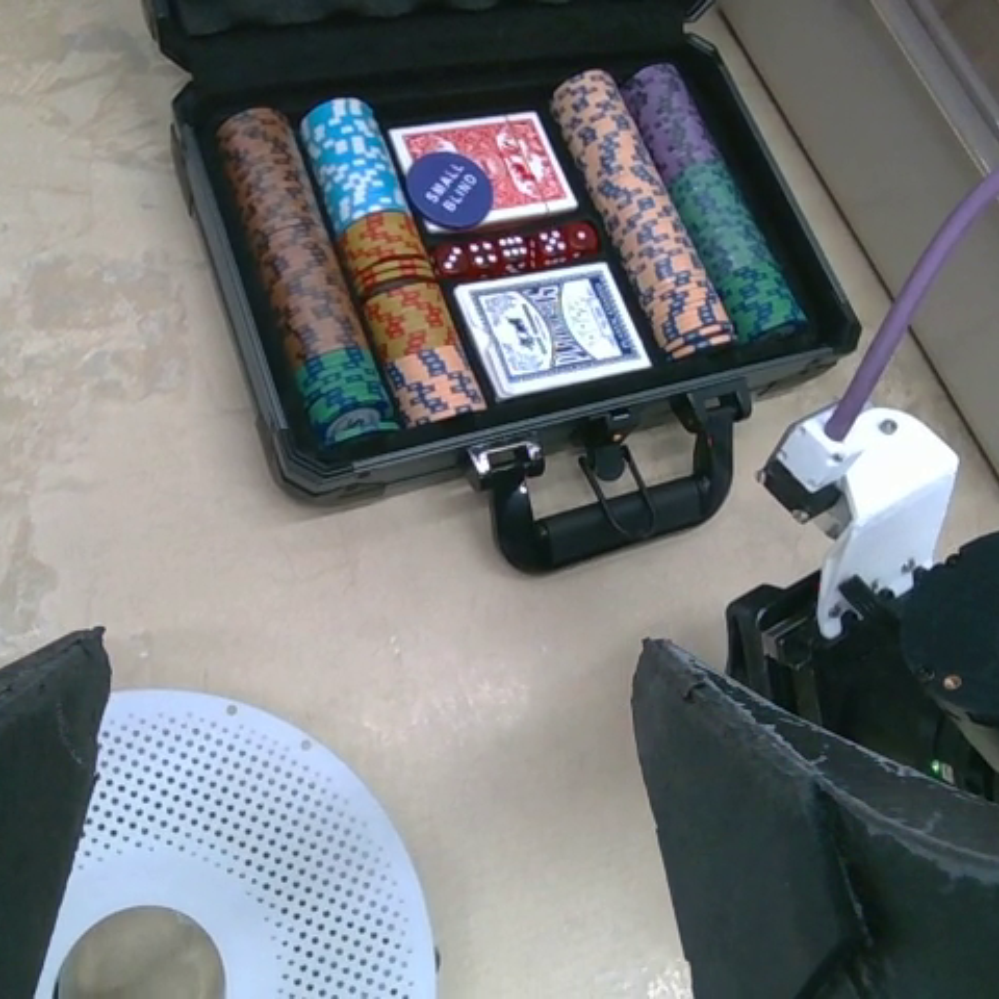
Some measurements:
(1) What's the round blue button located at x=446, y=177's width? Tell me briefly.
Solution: Around 4.8cm, I'd say.
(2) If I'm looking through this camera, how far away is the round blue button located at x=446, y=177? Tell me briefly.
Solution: Maybe 47.2cm.
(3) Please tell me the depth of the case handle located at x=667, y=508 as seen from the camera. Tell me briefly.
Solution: Approximately 44.7cm.
